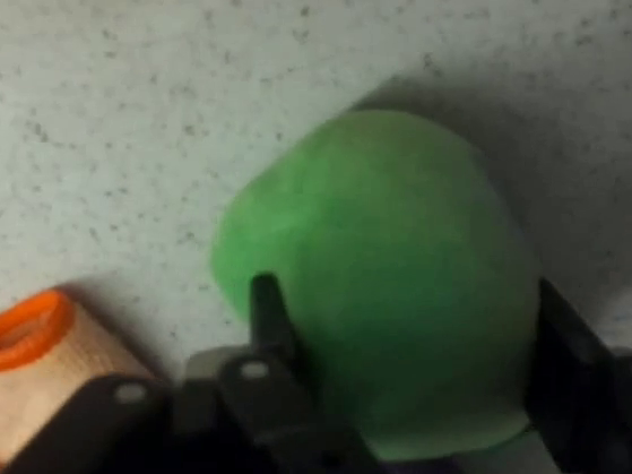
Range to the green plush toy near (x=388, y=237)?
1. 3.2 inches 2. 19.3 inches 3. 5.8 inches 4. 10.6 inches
3
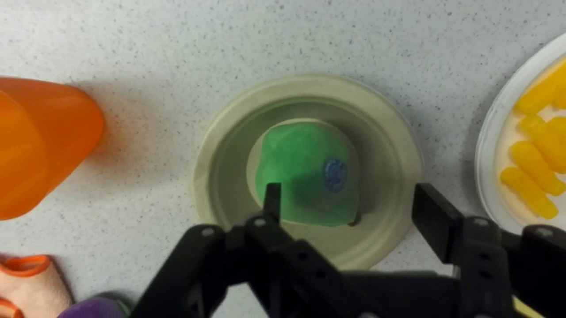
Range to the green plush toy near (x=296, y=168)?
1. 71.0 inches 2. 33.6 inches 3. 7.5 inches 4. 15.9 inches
3
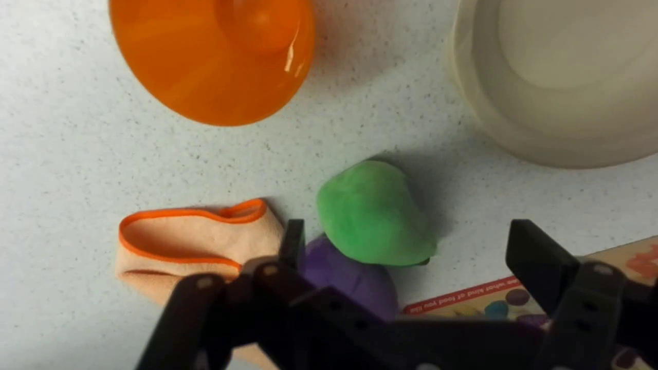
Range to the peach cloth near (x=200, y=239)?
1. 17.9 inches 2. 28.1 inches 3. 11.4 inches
3
